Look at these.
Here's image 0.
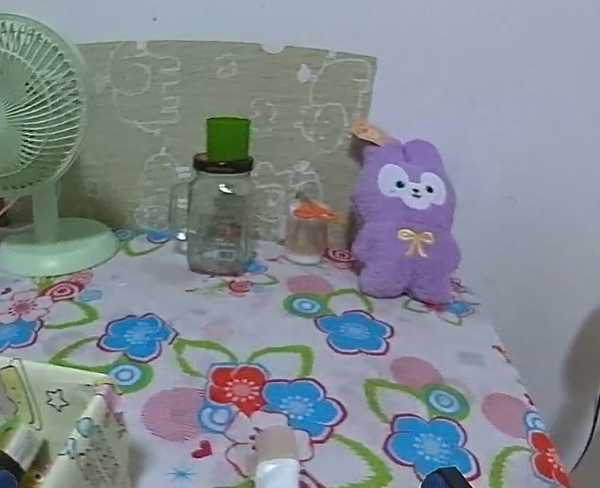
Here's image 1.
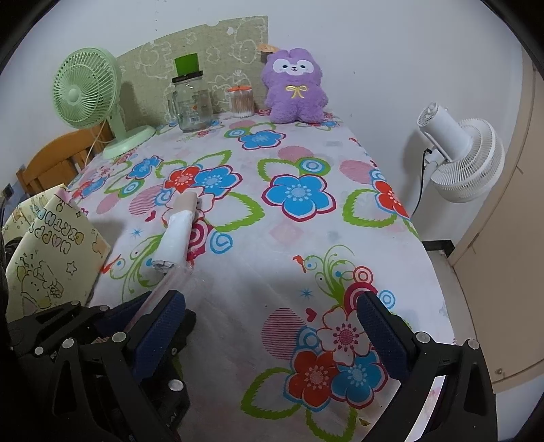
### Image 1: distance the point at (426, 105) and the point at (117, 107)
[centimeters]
89.6 cm

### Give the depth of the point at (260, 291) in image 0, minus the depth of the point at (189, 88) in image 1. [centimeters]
21.4 cm

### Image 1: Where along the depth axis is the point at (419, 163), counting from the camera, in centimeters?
58.7 cm

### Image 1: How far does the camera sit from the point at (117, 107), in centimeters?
35.8 cm

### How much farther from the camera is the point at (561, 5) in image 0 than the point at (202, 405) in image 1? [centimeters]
49.3 cm

